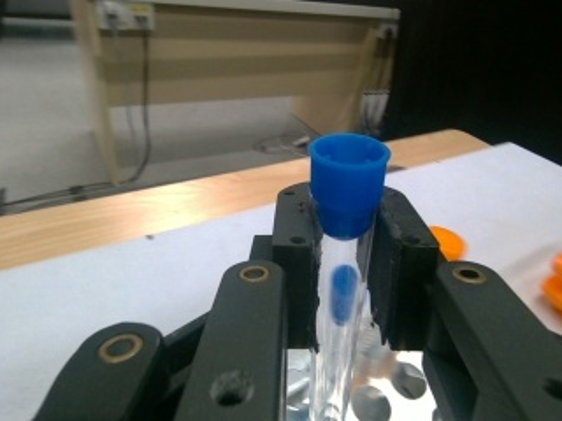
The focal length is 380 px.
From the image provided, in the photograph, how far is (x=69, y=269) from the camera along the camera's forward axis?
298 millimetres

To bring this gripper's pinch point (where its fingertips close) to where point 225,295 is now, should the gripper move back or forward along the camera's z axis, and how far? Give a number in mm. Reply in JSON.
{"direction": "back", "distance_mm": 46}

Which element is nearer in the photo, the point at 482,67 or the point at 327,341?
the point at 327,341

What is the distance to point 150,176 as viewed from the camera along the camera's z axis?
1671 millimetres

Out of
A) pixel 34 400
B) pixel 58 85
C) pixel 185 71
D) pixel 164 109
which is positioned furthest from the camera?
pixel 58 85

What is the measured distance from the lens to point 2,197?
4.821 ft

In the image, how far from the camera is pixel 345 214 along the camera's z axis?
3.56 inches

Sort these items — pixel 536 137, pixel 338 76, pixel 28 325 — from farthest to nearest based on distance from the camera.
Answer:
pixel 338 76, pixel 536 137, pixel 28 325

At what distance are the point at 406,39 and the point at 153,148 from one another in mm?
1235

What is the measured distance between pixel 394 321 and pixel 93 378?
0.058m

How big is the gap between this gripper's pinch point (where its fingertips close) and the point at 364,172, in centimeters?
3.2

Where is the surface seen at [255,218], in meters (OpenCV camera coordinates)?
(-0.024, 0.008, 0.378)

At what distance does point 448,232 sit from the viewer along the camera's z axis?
0.172 metres

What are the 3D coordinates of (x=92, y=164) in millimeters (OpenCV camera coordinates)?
(-842, -208, 1739)

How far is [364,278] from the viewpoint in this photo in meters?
0.098

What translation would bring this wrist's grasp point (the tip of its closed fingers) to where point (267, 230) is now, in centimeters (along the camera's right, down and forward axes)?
(-2.7, 1.2, 25.1)

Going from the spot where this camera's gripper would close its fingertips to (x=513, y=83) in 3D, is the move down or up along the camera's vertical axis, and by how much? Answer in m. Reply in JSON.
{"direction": "up", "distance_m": 0.421}

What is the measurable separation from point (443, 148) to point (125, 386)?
65.2 centimetres

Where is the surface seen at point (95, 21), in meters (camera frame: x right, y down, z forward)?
(-0.598, -0.611, 1.253)

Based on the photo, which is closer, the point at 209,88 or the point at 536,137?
the point at 536,137

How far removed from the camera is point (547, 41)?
108.2 cm

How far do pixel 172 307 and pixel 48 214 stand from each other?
0.632 feet

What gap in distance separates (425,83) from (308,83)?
22.76 inches

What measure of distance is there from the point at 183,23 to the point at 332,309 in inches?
59.66

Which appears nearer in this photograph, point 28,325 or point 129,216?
point 28,325

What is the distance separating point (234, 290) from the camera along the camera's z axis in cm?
6.8

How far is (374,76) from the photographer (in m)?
1.870
